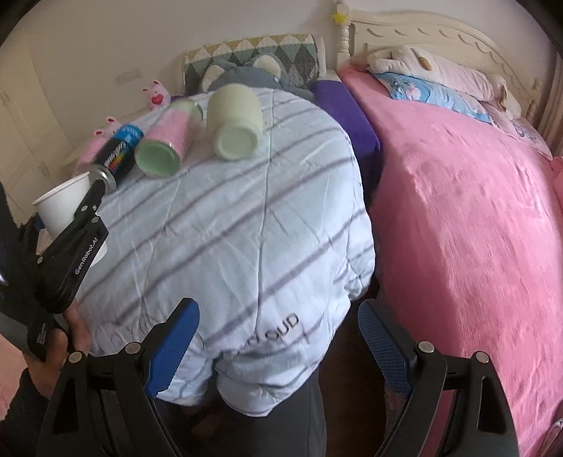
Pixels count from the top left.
Operator: So how far away from us is the striped quilt near <245, 218> in this picture? (in inches) A rough figure will do.
Robot: 8 inches
Operator: So how far away from us is the pink blanket near <465, 229> in this picture? (in inches) A rough figure will do.
Robot: 14 inches
Operator: So how far away from us is pixel <97, 171> in this picture? (in inches) A rough figure will do.
Robot: 9 inches
Operator: So how far away from us is pixel <284, 415> in this picture? (in inches) A rough figure will do.
Robot: 9 inches
